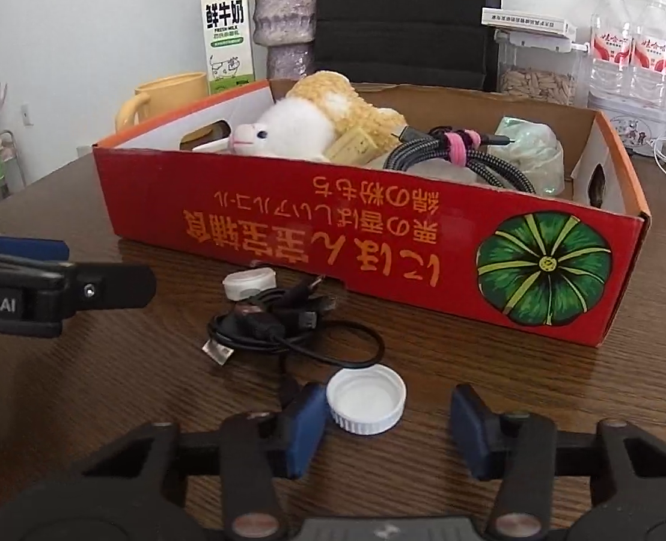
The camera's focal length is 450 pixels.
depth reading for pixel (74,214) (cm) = 36.3
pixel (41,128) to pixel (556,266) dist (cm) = 169.6
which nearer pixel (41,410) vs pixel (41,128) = pixel (41,410)
